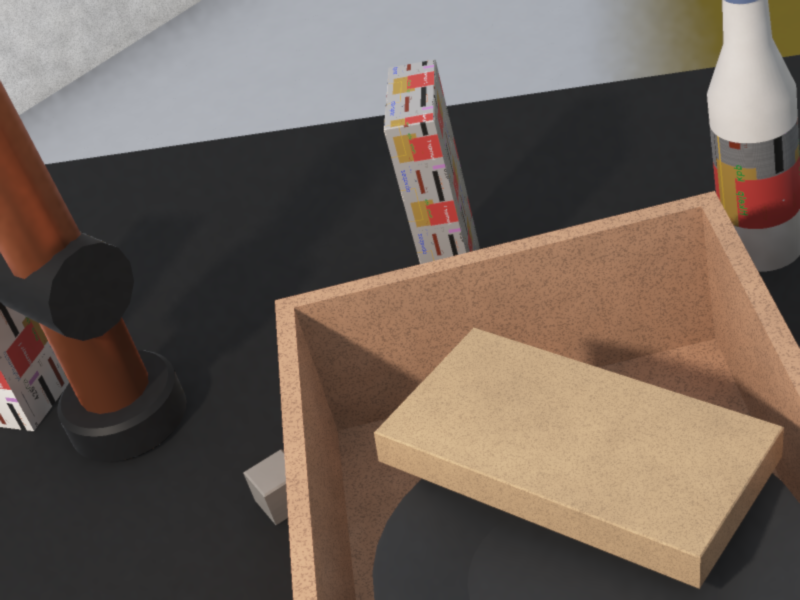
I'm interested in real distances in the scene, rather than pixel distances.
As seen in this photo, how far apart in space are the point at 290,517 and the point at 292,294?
0.38 m

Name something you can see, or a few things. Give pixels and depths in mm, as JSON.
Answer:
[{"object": "box", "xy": [585, 452], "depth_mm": 739}]

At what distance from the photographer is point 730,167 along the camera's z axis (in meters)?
0.95

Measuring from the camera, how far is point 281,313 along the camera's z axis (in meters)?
0.89

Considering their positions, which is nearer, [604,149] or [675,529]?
[675,529]

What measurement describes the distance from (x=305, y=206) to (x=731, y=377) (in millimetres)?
440

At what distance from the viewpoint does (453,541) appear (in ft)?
2.46

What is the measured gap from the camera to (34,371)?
1041 mm

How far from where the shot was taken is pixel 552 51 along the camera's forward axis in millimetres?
2961

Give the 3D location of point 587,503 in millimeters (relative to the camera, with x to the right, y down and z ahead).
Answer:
(98, 107, 708)

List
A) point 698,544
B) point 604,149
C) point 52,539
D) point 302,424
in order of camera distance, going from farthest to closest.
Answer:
1. point 604,149
2. point 52,539
3. point 302,424
4. point 698,544

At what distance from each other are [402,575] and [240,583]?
0.19 metres

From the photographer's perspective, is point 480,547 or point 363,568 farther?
point 363,568

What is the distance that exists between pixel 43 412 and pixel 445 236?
34.5cm

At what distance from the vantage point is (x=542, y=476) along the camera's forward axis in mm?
728

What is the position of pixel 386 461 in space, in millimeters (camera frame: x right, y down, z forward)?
(-8, 93, 781)

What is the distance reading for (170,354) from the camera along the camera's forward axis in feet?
3.55

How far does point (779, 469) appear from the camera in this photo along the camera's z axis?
2.749 feet
